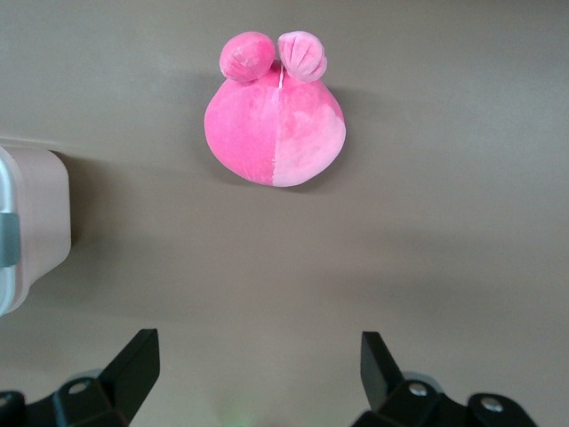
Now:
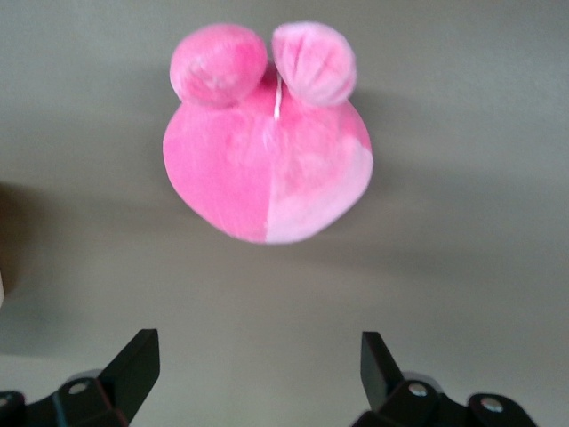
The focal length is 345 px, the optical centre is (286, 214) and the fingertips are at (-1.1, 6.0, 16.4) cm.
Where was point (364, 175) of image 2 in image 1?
[338, 136]
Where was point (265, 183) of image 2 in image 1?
[273, 128]
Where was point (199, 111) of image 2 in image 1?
[232, 89]
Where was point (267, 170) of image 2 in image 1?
[274, 119]
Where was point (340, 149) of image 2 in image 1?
[320, 111]
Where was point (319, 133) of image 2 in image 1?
[306, 99]
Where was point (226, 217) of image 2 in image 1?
[247, 157]
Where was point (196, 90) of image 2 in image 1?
[235, 68]
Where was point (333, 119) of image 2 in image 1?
[315, 92]
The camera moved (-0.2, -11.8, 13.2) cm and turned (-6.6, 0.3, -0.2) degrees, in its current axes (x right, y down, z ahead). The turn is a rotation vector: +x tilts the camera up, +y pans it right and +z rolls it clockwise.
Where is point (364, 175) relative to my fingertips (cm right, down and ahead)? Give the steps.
In image 1: (338, 136)
Lens distortion: small
Corrected for the turn = (338, 136) rotated by (6.6, -0.3, 0.2) degrees = (338, 93)
Shift in y = 93 - 175 = -82 px
Pixels from centre = 93 - 214 = -121 px
Depth = (focal length * move down - pixels from centre * move ahead) / shift = (345 * (-11.8) - (-121) * 13.2) / (-82) = (-4071 - (-1597.2)) / (-82) = -2473.8 / (-82) = 30.2 cm
Right of the camera = (x - centre x) * depth / focal length = (364 - 286) * 30.2 / 345 = 6.8 cm
Down from the camera = (y - centre y) * depth / focal length = (175 - 214) * 30.2 / 345 = -3.4 cm
From the fingertips = (right, down, depth) - fingertips = (6.8, -3.4, 30.2) - (-1.1, 6.0, 16.4) = (7.9, -9.4, 13.8) cm
Would closing now pinch that exact spot? no
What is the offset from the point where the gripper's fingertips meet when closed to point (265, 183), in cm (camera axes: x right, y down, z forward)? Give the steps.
In image 1: (273, 128)
Lens distortion: small
Corrected for the turn = (273, 128) rotated by (6.6, -0.3, 0.2) degrees = (271, 84)
Shift in y = 84 - 183 = -99 px
Pixels from centre = 84 - 214 = -130 px
Depth = (focal length * move down - pixels from centre * move ahead) / shift = (345 * (-11.8) - (-130) * 13.2) / (-99) = (-4071 - (-1716)) / (-99) = -2355 / (-99) = 23.8 cm
Right of the camera = (x - centre x) * depth / focal length = (265 - 286) * 23.8 / 345 = -1.4 cm
Down from the camera = (y - centre y) * depth / focal length = (183 - 214) * 23.8 / 345 = -2.1 cm
From the fingertips = (right, down, depth) - fingertips = (-1.4, -2.1, 23.8) - (-1.1, 6.0, 16.4) = (-0.3, -8.1, 7.4) cm
Would closing now pinch that exact spot? no
